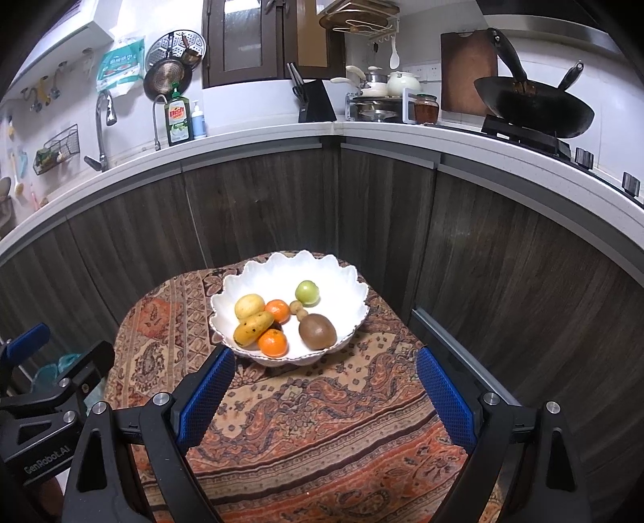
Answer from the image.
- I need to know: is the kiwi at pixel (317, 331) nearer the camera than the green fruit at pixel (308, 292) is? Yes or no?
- Yes.
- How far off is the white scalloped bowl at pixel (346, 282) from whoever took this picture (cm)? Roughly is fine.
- I'd estimate 49 centimeters.
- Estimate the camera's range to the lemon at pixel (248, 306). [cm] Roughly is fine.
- I'd estimate 42 centimeters.
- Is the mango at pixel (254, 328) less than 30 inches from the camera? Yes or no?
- Yes.
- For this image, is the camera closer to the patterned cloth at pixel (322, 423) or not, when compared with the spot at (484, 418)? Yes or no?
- No.
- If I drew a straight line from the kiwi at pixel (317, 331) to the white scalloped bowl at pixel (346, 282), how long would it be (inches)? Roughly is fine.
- Around 6 inches.
